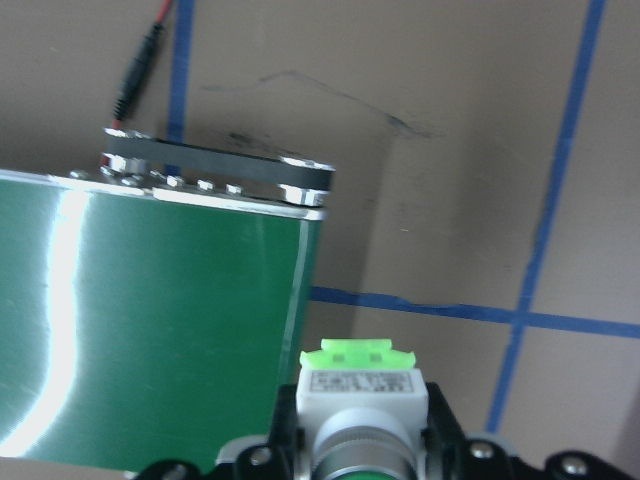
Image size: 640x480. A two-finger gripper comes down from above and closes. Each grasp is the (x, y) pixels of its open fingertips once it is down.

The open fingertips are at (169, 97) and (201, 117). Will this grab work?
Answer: No

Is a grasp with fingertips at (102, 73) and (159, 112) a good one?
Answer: Yes

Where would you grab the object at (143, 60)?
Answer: [[110, 69], [161, 92]]

